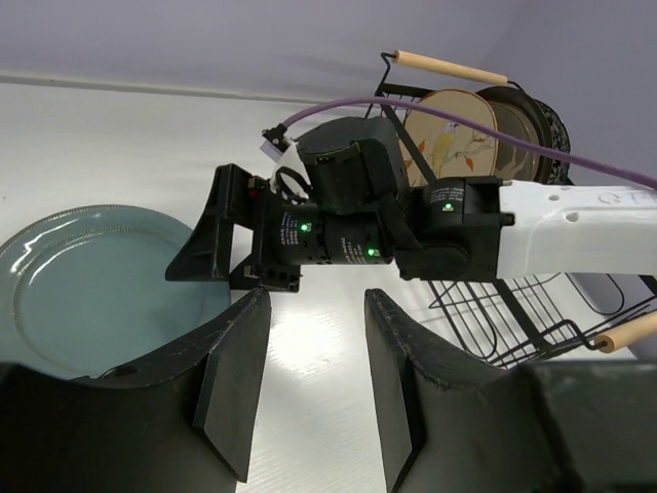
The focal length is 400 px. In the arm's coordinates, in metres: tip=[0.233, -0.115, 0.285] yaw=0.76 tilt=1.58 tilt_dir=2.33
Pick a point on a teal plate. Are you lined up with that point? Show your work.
Teal plate: pixel (89, 303)
Where the gripper would land if it went straight down: (204, 458)
Error right in the image ≈ -0.133 m
Error up in the image ≈ 0.123 m
Image right, in the arm's axes = (cos(yaw), sin(yaw)) = (cos(0.76), sin(0.76)) = (0.725, 0.689)
Image up, in the arm's axes = (-sin(yaw), cos(yaw)) = (-0.689, 0.725)
Move = error right * image right + error up * image up = -0.133 * (0.725, 0.689) + 0.123 * (-0.689, 0.725) = (-0.181, -0.002) m
New position = tip + move = (0.233, -0.115) + (-0.181, -0.002) = (0.052, -0.117) m
Distance to move = sqrt((-0.181)^2 + (-0.002)^2) = 0.181 m
Lined up (within 0.02 m)? 0.181 >= 0.02, so no
